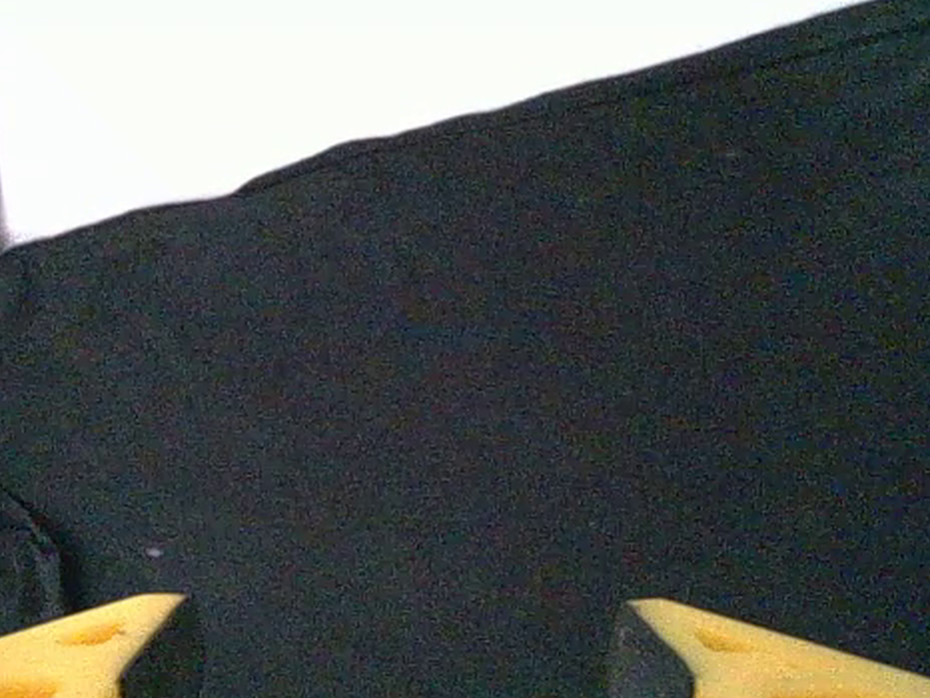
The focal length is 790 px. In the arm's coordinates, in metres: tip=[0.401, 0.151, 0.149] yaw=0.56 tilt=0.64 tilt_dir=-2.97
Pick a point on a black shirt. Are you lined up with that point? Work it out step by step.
Black shirt: pixel (460, 373)
Spot straight below the gripper: (698, 385)
Gap right in the picture ≈ -0.071 m
Gap up in the picture ≈ -0.009 m
Picture right, in the arm's axes = (cos(yaw), sin(yaw)) = (cos(0.56), sin(0.56)) = (0.847, 0.531)
Picture up, in the arm's axes = (-sin(yaw), cos(yaw)) = (-0.531, 0.847)
Move = gap right * picture right + gap up * picture up = -0.071 * (0.847, 0.531) + (-0.009) * (-0.531, 0.847) = (-0.055, -0.045) m
Goal = tip + move = (0.401, 0.151) + (-0.055, -0.045) = (0.346, 0.106) m
Distance to move = sqrt((-0.055)^2 + (-0.045)^2) = 0.071 m
Lined up (within 0.02 m)? 0.071 >= 0.02, so no
